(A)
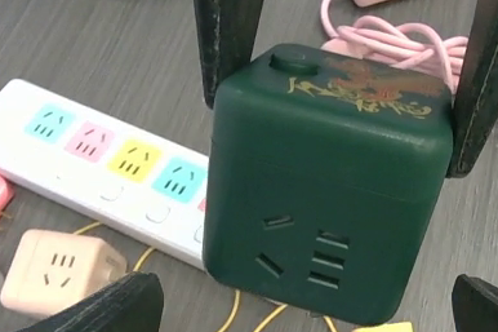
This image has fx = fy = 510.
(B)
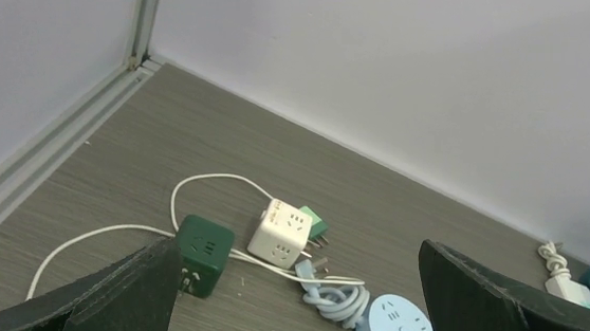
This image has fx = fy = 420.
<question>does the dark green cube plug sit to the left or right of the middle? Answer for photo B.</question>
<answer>left</answer>
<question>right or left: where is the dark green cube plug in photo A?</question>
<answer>right</answer>
